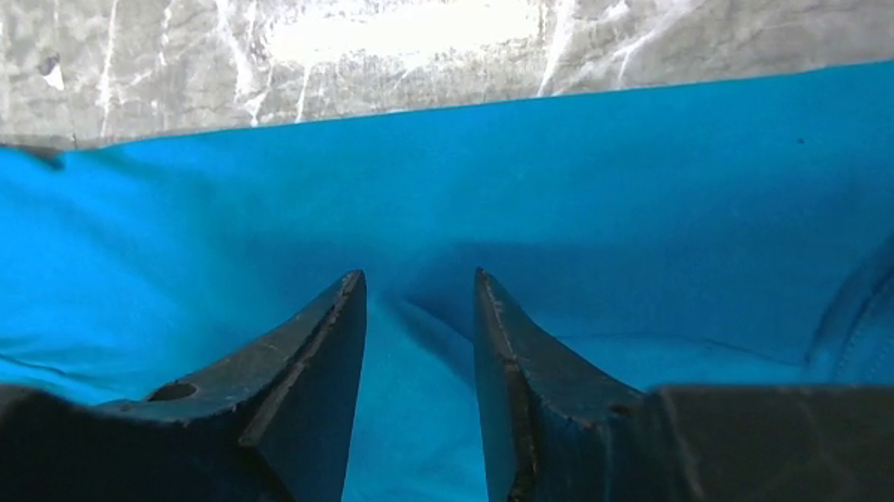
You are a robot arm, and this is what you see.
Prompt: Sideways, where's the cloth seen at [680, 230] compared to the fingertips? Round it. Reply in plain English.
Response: Something like 3 in right.

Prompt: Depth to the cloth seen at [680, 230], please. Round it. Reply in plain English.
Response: I'd estimate 6 in.

